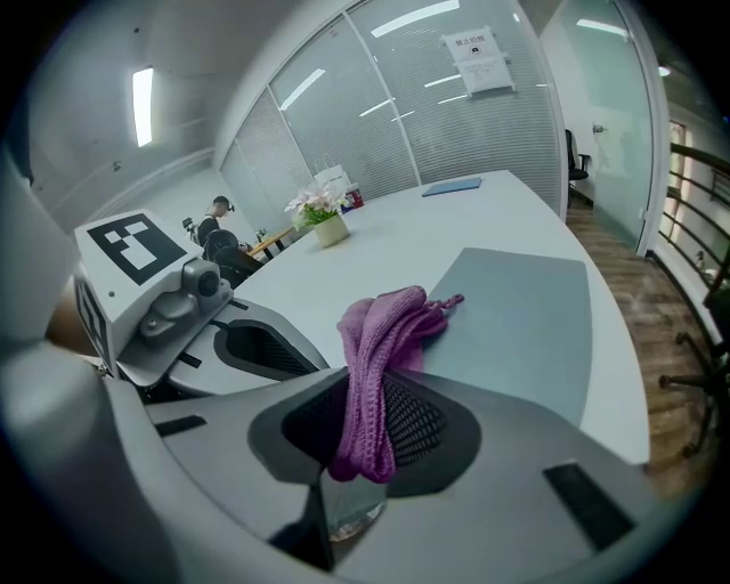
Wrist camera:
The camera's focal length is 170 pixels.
the surface at (507, 211) range from camera	28.4 cm.
the cloth depth (from camera)	11.2 cm.
distance camera to the surface at (443, 270)	22.1 cm.
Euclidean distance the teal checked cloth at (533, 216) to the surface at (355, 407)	Teal checked cloth not visible.
